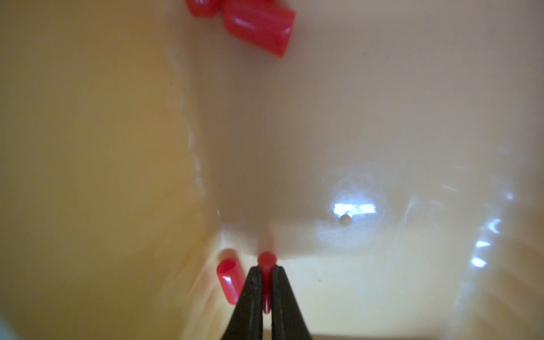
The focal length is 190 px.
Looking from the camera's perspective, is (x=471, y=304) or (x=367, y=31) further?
(x=471, y=304)

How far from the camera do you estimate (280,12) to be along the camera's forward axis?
6.1 cm

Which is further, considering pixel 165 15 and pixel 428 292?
pixel 428 292

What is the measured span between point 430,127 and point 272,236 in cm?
8.3

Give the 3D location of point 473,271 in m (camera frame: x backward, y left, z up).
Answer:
(-0.096, -0.103, -0.049)

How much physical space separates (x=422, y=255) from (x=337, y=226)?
0.05 metres

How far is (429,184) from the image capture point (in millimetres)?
83

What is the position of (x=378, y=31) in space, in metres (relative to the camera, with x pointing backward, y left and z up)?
(-0.065, -0.038, 0.044)

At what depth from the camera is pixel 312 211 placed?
0.09m

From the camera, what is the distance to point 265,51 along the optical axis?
0.07m

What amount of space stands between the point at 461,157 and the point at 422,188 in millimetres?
18

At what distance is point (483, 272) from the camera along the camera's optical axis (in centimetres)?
9.4

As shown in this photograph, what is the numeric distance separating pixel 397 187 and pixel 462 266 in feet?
0.19

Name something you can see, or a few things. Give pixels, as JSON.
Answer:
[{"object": "storage box", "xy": [88, 146]}]

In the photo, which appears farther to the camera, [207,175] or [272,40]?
[207,175]

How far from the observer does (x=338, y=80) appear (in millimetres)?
72

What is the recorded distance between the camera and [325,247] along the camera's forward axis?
10.0 cm

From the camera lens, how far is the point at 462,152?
0.08 meters
